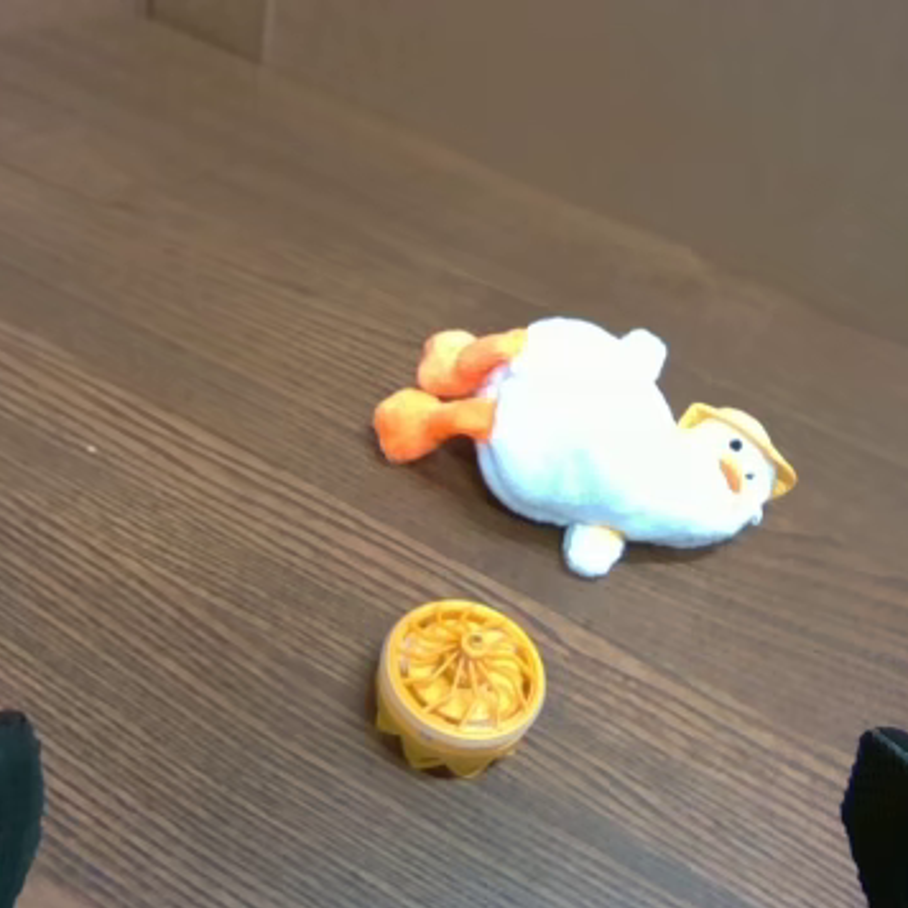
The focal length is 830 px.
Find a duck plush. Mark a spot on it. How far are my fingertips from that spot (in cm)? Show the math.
Where the fingertips would meet: at (441, 755), depth: about 9.5 cm
Duck plush: at (618, 473), depth: about 31.0 cm
Ahead = object depth - fingertip depth = 31.0 - 9.5 = 21.5 cm
Right of the fingertips: about 6.4 cm
Down from the fingertips: about -3.0 cm
Straight-line distance = sqrt(ahead^2 + right^2 + down^2) = sqrt(21.5^2 + 6.4^2 + (-3.0)^2) = 22.6 cm
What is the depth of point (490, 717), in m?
0.242
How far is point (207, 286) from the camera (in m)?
0.411
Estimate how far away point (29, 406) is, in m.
0.321
